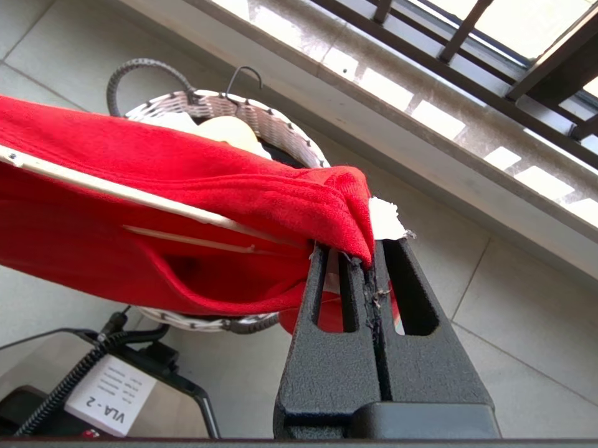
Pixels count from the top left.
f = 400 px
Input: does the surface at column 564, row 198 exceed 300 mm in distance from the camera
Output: yes
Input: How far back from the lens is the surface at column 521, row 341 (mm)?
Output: Looks like 913 mm.
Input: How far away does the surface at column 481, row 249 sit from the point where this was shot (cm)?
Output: I'd estimate 95.2 cm.
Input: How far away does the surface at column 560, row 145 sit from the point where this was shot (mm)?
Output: Estimated at 673 mm.
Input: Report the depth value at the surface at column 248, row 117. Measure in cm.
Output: Close to 65.8 cm.
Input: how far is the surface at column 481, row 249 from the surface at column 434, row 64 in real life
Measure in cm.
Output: Roughly 48.4 cm.
